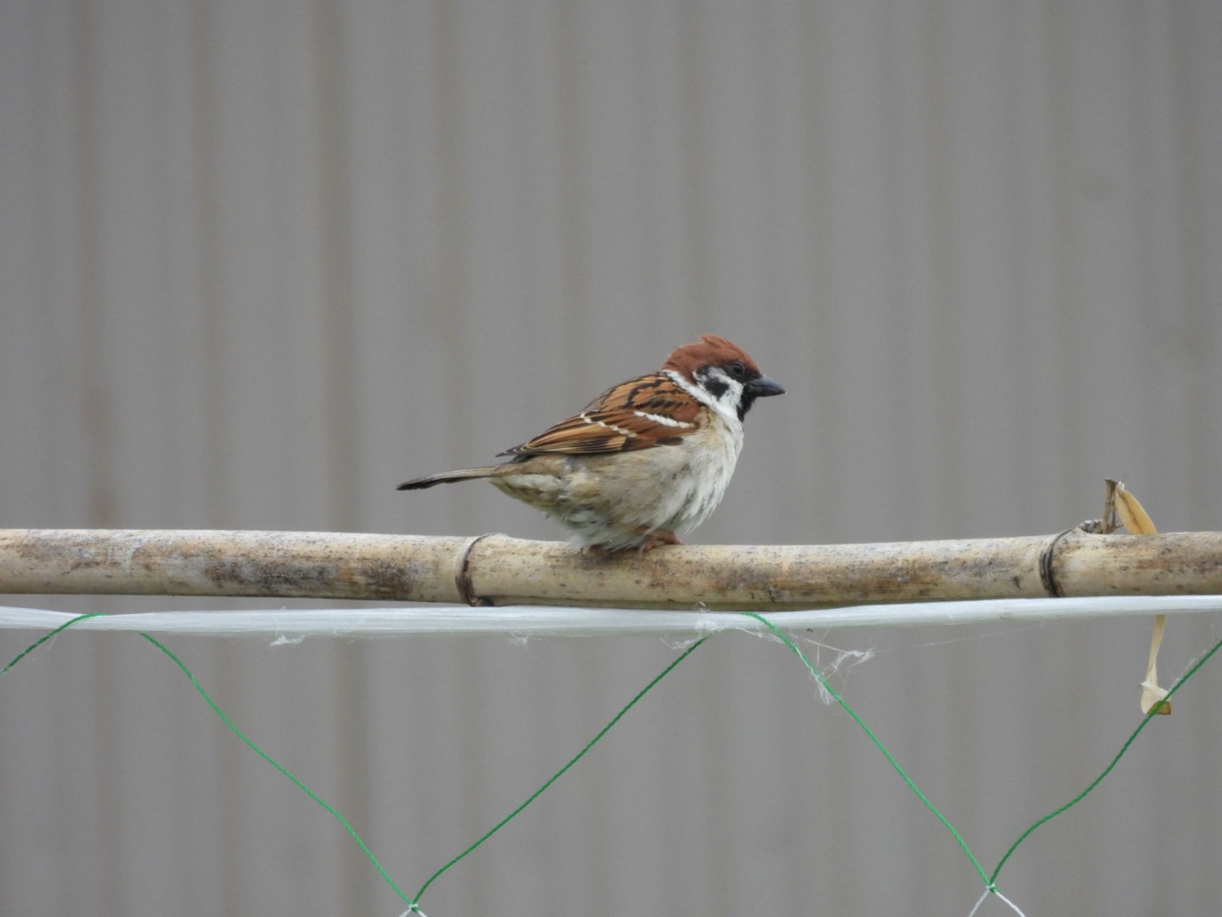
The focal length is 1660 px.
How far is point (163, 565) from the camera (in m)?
0.485
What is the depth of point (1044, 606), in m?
0.420
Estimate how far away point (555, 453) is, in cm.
53.9
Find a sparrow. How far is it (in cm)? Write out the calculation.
Position in the image: (637, 451)
Opposite edges: (398, 488), (776, 385)
Apparent span = sqrt((776 - 398)^2 + (488 - 385)^2) = 392 px
True span: about 12.9 cm
Depth = focal length * true span / apparent span = 1660 * 12.9 / 392 = 54.6 cm
